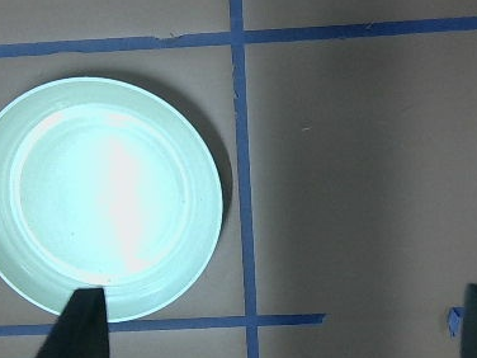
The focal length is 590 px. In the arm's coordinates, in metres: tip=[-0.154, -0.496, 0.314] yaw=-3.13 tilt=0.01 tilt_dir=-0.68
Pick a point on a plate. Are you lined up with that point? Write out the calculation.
Plate: at (94, 182)
Where the gripper would land: (268, 128)
Gap right in the image: about -0.137 m
Gap up in the image: about -0.041 m
Image right, in the arm's axes = (cos(yaw), sin(yaw)) = (cos(-3.13), sin(-3.13)) = (-1.000, -0.012)
Image up, in the arm's axes = (-sin(yaw), cos(yaw)) = (0.012, -1.000)
Move = gap right * image right + gap up * image up = -0.137 * (-1.000, -0.012) + (-0.041) * (0.012, -1.000) = (0.137, 0.043) m
New position = tip + move = (-0.154, -0.496) + (0.137, 0.043) = (-0.017, -0.453) m
Length of the move = sqrt(0.137^2 + 0.043^2) = 0.144 m
Lined up (within 0.02 m)? 0.144 >= 0.02, so no
